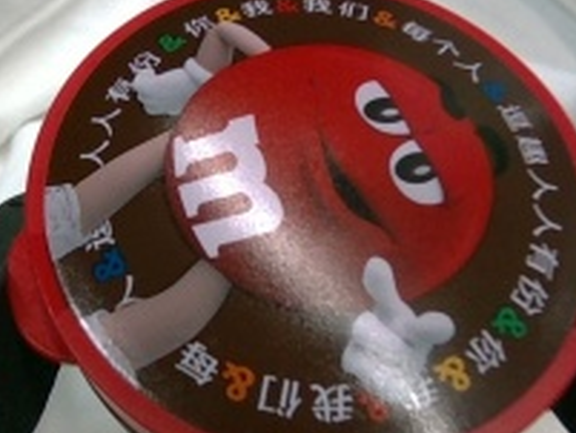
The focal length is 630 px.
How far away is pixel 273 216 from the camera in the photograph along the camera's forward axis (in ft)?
0.244

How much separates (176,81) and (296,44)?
0.018 m

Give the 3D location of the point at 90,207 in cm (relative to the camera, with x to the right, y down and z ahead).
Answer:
(-2.4, -0.1, 7.3)

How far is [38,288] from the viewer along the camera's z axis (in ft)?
0.236

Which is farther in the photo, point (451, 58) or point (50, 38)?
point (50, 38)

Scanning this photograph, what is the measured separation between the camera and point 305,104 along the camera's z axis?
0.083 meters

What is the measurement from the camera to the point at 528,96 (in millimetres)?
87

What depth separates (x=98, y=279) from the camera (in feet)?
0.226

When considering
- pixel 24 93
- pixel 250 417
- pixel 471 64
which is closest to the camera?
pixel 250 417

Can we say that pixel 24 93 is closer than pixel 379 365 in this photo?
No

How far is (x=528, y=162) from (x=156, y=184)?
0.154ft

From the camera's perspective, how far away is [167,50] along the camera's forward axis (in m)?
0.085

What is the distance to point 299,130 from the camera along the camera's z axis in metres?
0.081

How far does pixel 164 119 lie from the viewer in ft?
0.261

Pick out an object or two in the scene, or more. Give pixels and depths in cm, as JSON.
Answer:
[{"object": "round candy tub", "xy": [319, 227], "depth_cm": 7.4}]

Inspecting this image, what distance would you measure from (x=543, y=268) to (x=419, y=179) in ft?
0.057

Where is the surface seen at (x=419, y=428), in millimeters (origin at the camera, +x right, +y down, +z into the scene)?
(13, 21, 65)

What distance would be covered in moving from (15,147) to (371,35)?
0.145 meters
